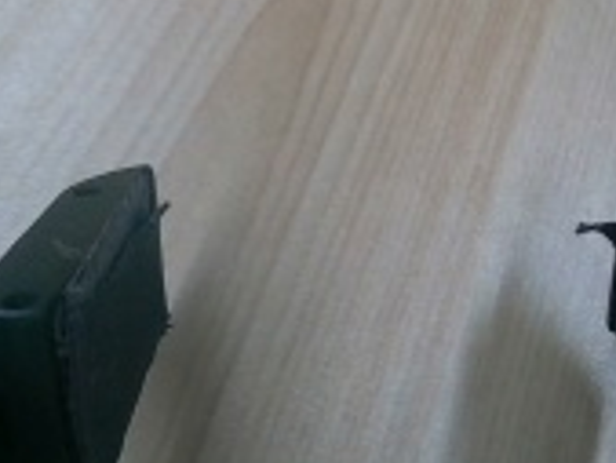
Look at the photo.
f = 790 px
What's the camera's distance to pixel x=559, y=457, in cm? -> Approx. 10.5 cm
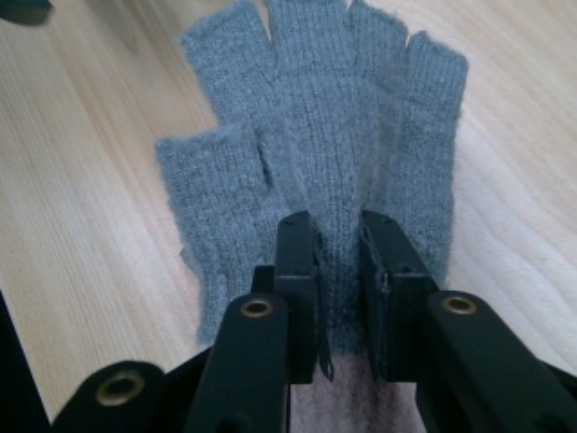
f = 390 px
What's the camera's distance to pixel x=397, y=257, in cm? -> Approx. 7.7 cm
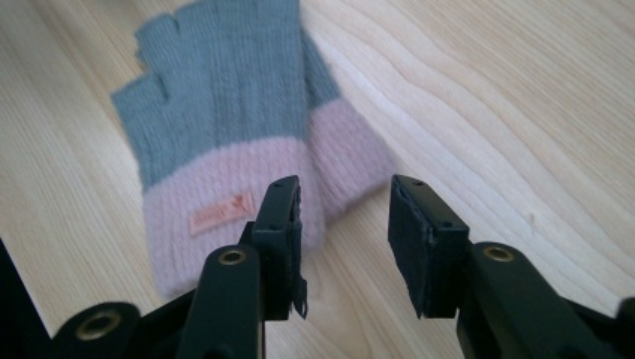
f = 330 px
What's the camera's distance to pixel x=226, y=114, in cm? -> Approx. 16.4 cm
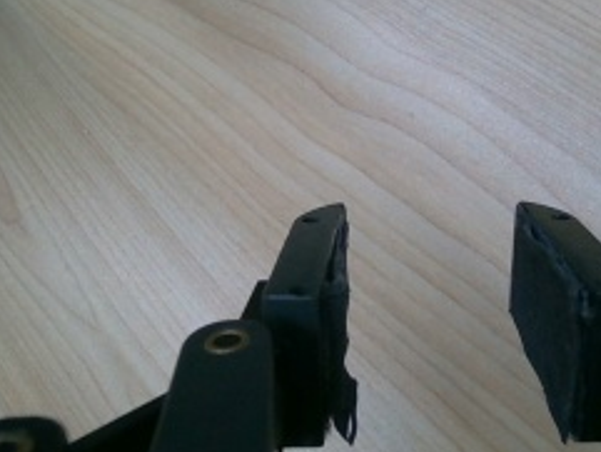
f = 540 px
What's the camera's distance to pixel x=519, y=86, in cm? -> Approx. 16.5 cm
